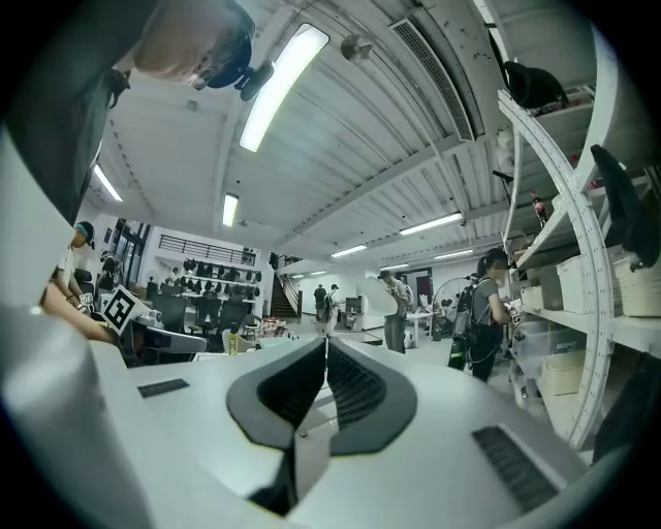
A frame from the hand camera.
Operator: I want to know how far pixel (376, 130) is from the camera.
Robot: I'd say 1.35 metres.
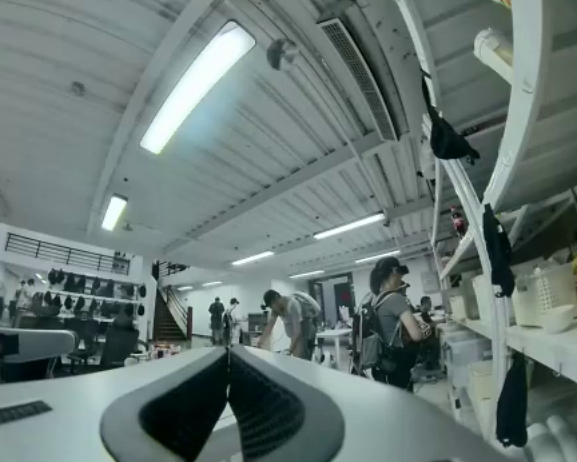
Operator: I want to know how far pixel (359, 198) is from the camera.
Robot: I'd say 3.34 metres.
